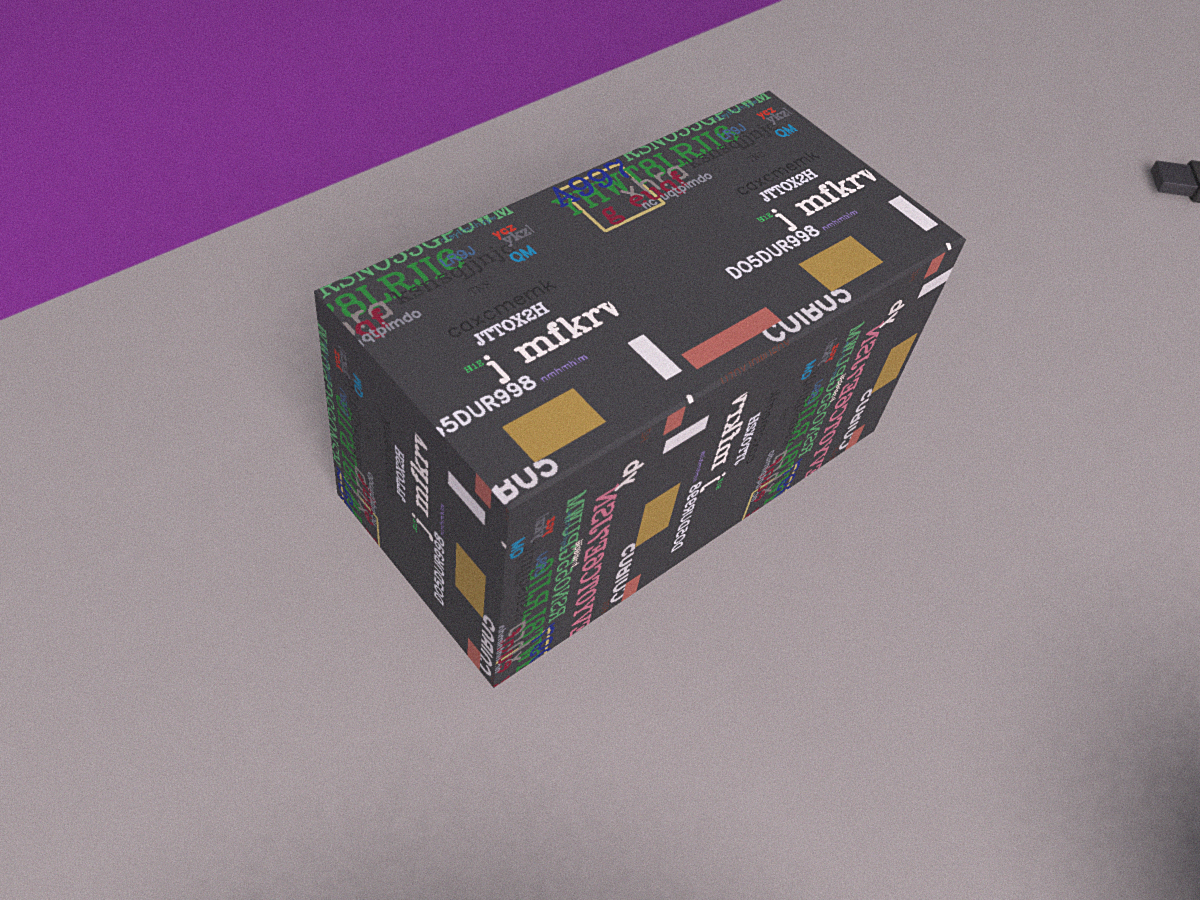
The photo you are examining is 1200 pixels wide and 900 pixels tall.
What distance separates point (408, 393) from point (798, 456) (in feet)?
0.367

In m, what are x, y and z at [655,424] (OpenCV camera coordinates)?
(0.010, -0.005, 0.216)

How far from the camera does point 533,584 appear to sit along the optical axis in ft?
0.754

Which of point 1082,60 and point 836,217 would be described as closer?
point 836,217

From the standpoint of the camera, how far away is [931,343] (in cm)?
33.8

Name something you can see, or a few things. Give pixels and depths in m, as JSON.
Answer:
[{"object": "plug", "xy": [1178, 178], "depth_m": 0.392}]

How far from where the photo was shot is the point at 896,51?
1.416 feet

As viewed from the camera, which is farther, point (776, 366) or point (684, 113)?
point (684, 113)

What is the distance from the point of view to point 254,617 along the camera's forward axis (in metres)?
0.260

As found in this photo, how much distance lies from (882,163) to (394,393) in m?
0.233

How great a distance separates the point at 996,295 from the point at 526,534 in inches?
8.13

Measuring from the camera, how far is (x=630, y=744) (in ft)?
0.824

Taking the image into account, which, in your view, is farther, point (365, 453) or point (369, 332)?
point (365, 453)

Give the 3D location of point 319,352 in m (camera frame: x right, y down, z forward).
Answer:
(-0.075, -0.026, 0.310)

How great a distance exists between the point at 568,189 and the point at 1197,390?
20.6 cm

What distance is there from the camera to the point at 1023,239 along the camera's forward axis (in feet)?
1.222

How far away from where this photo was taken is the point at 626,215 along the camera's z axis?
0.820ft

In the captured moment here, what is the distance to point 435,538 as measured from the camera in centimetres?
23.9
